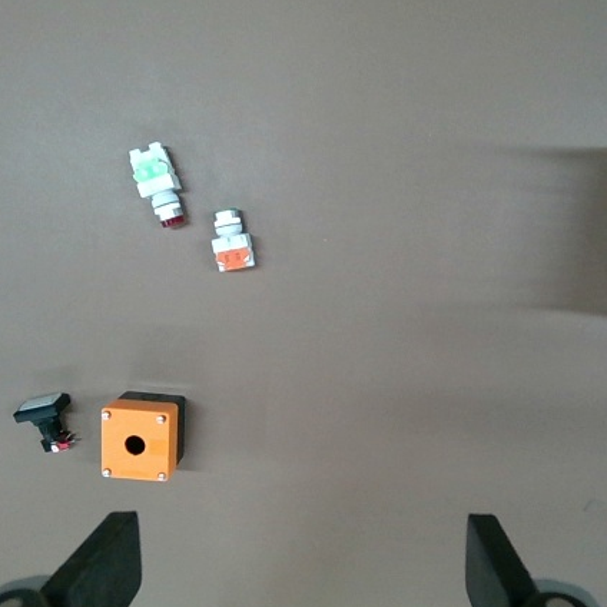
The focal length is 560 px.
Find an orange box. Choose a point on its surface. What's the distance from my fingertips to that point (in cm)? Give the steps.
Where the fingertips would meet: pixel (303, 544), depth ≈ 16.4 cm
Orange box: pixel (141, 423), depth ≈ 57.7 cm
Ahead = object depth - fingertip depth = 57.7 - 16.4 = 41.3 cm
Right of the fingertips ≈ -19.5 cm
Down from the fingertips ≈ 2.9 cm
Straight-line distance = √(ahead² + right² + down²) = √(41.3² + (-19.5)² + 2.9²) = 45.8 cm
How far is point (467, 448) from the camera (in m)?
0.647
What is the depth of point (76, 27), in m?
0.562
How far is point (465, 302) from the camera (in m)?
0.614
